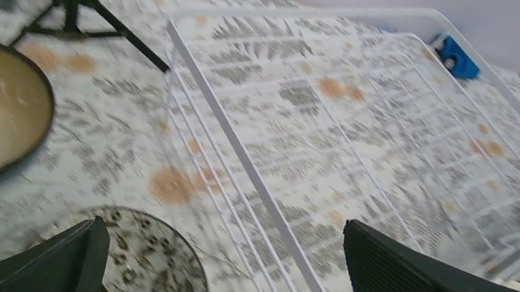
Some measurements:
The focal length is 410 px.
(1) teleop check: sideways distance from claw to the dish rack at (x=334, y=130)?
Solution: right 13.3 cm
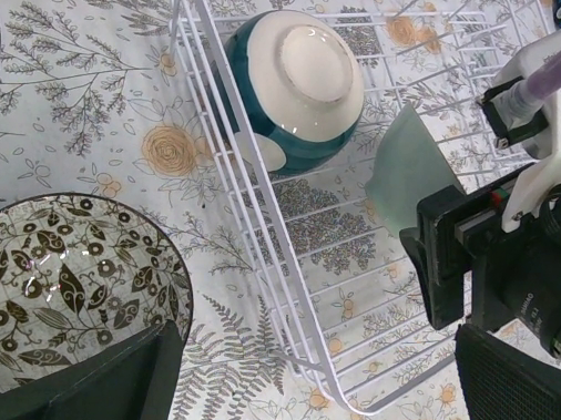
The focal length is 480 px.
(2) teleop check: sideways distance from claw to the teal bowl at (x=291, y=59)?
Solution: left 1.8 cm
